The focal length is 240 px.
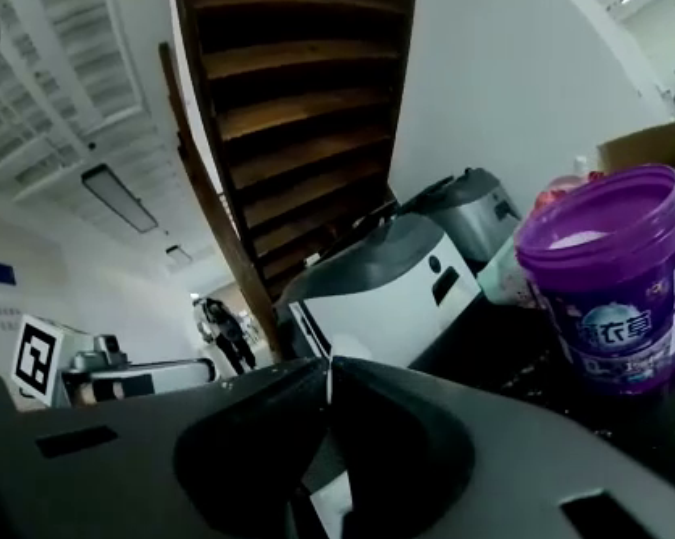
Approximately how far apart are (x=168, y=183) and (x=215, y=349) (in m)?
2.902

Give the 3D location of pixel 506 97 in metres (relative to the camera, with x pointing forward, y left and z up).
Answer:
(0.918, -0.884, 0.856)

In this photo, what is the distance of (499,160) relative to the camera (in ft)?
3.737

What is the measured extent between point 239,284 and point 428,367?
4.787 ft

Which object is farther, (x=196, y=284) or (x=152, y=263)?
(x=196, y=284)

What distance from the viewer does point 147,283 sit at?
298.9cm

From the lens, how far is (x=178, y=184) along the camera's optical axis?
228.4 cm

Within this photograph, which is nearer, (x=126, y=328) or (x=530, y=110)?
(x=530, y=110)

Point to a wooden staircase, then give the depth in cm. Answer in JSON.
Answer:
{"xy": [285, 21], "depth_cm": 74.3}

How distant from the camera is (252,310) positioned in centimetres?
162.6

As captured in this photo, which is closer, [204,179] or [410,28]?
[410,28]

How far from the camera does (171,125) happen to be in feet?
4.130

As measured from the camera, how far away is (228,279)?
14.640ft

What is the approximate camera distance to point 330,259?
73.0 cm

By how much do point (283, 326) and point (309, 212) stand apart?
104.7cm

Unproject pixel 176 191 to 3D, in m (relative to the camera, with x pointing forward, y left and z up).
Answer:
(2.375, 1.849, 0.863)

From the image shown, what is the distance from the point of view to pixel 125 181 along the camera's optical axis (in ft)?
5.523

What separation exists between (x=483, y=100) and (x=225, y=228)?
1797 millimetres

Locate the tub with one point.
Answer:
(612, 267)
